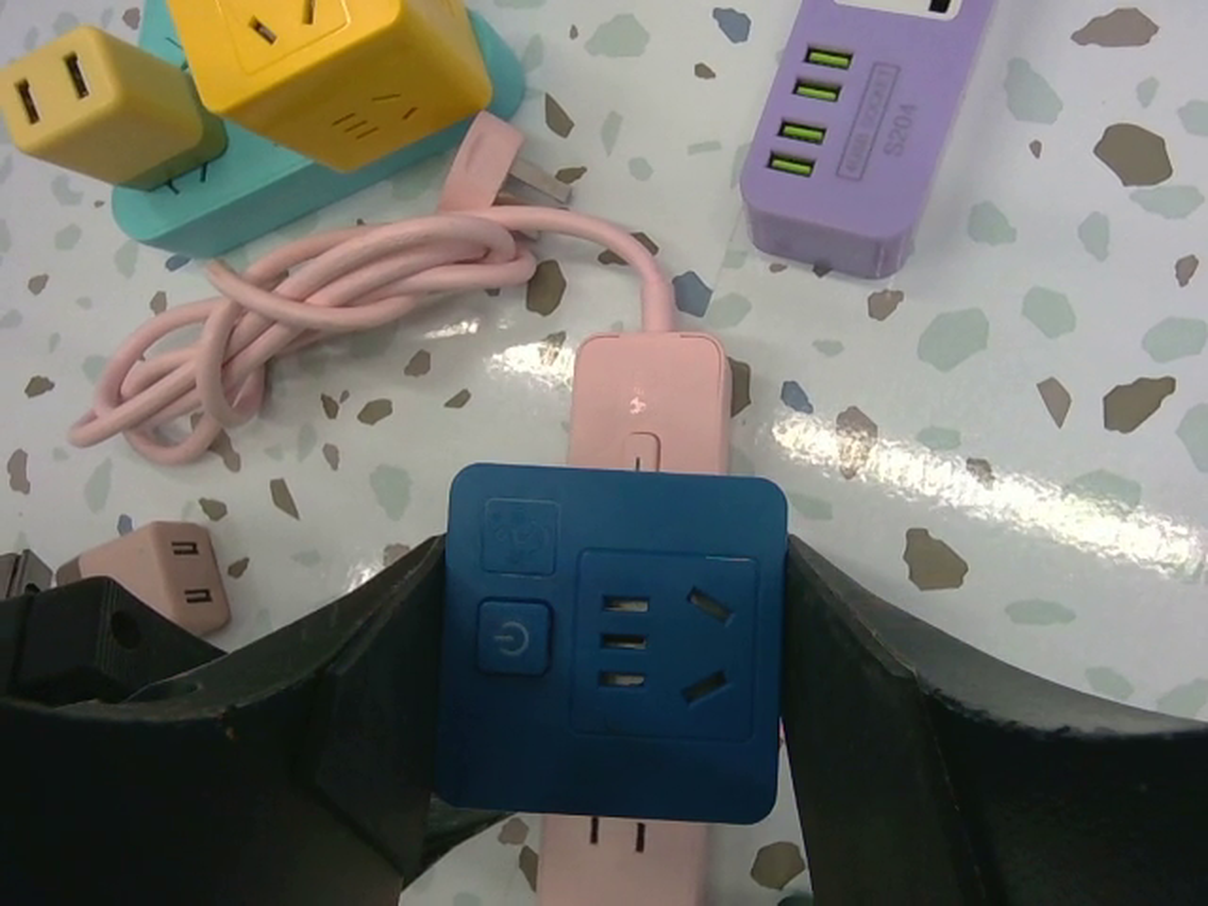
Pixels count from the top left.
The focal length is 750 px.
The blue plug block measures 56 mm across.
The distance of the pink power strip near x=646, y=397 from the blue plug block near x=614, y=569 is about 92 mm.
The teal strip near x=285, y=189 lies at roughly 254 mm from the camera.
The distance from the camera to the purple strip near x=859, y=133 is 197 mm.
